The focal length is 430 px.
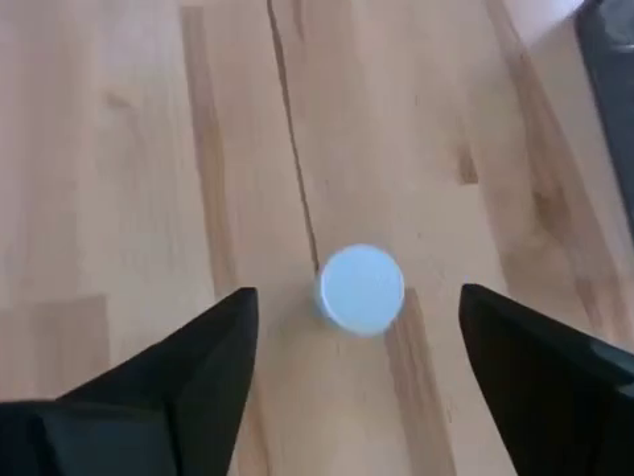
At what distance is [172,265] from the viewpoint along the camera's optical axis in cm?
18.2

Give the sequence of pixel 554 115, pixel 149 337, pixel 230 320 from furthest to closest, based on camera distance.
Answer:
pixel 554 115 → pixel 149 337 → pixel 230 320

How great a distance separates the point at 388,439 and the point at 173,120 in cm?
16.7

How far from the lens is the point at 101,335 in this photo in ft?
0.569

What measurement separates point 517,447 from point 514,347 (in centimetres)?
2.0

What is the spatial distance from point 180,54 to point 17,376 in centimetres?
15.3

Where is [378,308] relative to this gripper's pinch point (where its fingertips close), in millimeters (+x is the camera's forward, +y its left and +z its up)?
(15, -5, -2)

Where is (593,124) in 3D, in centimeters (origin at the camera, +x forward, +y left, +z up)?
(22.1, -14.6, 5.9)

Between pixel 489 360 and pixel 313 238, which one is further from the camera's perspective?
pixel 313 238

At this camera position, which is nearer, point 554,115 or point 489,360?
point 489,360

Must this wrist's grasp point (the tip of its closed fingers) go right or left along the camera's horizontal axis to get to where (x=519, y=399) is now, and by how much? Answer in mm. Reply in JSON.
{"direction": "right", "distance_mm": 25}

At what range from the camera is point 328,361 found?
0.181 meters

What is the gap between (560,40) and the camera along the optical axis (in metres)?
0.230

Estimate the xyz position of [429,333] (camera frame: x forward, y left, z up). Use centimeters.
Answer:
(18.8, -5.0, -4.2)

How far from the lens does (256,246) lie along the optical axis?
18.8 centimetres

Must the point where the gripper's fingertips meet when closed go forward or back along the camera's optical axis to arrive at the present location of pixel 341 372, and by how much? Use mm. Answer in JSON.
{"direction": "forward", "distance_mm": 71}

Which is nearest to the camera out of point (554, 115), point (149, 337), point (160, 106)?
point (149, 337)

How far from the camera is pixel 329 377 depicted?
0.179 m

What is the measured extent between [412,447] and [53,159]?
195 millimetres

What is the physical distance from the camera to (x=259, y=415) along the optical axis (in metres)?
0.173

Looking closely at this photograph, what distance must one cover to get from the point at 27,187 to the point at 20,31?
77mm

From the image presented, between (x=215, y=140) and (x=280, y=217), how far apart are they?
1.82 inches

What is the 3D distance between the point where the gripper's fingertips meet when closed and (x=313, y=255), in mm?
83

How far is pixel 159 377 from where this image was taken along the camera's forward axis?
0.064 metres

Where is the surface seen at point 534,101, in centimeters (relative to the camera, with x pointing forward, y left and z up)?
(22.0, -11.3, 7.1)

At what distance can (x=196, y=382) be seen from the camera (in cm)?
6.7

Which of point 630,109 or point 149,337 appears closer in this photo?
point 149,337
